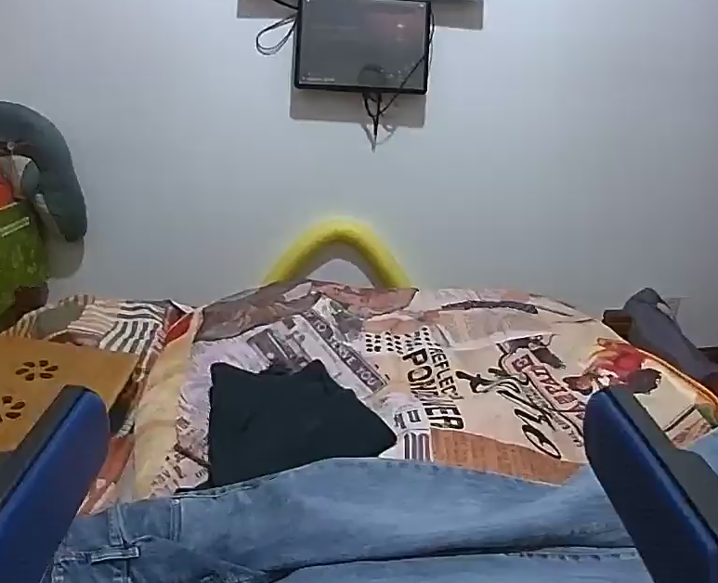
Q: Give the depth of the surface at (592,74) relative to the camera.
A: 1688mm.
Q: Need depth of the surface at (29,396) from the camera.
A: 789mm.
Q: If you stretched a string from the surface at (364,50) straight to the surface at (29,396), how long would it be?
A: 1290mm.
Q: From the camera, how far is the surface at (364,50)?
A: 1566mm.
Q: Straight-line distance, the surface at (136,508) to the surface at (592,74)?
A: 1793mm.
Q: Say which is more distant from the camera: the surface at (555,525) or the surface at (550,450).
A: The surface at (550,450).
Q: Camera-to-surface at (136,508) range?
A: 538mm.
